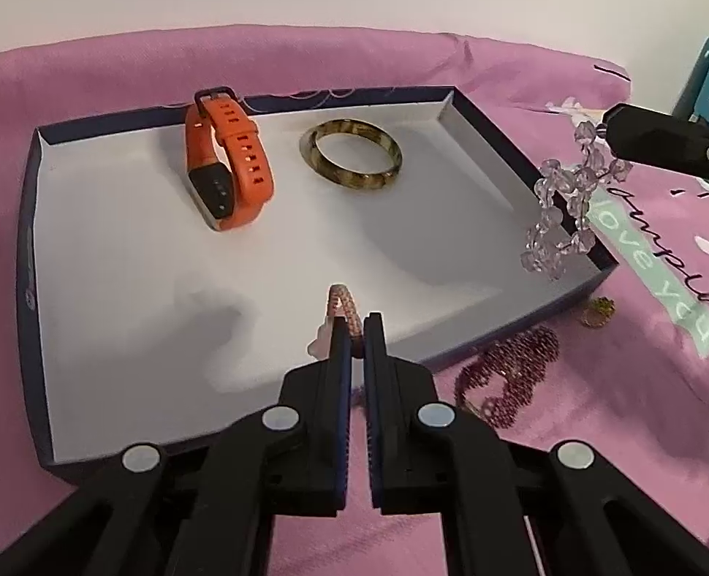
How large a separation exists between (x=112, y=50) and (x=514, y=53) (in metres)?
0.39

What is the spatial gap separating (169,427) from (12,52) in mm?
273

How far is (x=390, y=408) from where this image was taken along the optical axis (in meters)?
0.09

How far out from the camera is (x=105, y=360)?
0.17 meters

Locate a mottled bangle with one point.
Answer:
[351, 153]

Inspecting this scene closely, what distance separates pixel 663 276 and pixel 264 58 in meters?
0.35

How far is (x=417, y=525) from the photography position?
16.2cm

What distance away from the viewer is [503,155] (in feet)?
0.97

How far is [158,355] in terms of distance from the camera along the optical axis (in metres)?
0.18

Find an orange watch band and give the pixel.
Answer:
(225, 167)

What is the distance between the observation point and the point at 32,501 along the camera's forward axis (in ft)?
0.41

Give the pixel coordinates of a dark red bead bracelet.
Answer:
(510,372)

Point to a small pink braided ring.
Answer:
(343, 302)

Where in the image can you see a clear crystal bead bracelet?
(565, 211)

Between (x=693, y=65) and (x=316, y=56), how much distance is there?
0.81 meters

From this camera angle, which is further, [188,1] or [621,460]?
[188,1]

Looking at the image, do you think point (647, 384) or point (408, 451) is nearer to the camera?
point (408, 451)

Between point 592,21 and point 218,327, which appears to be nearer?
point 218,327

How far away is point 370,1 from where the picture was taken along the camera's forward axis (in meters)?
0.32

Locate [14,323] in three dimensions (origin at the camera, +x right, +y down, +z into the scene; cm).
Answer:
(-15.5, 2.3, 16.4)

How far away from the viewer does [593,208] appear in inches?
12.52

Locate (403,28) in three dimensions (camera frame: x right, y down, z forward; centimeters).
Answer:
(4.5, -22.9, 35.2)

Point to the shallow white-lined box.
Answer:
(115, 401)
